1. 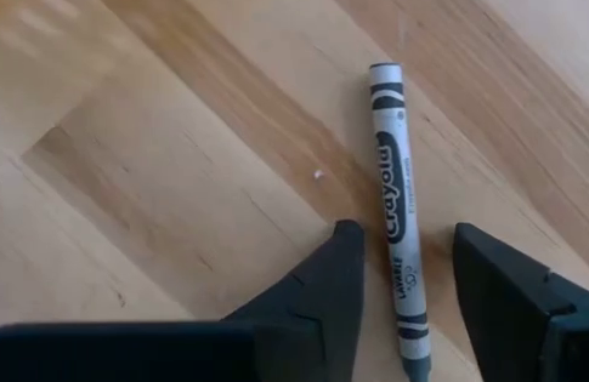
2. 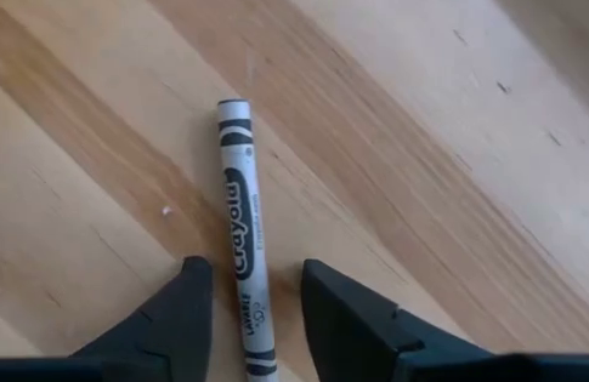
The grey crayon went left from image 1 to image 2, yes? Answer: Yes.
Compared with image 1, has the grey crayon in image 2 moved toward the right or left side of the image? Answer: Left.
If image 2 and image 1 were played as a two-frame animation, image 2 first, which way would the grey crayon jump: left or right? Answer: Right.
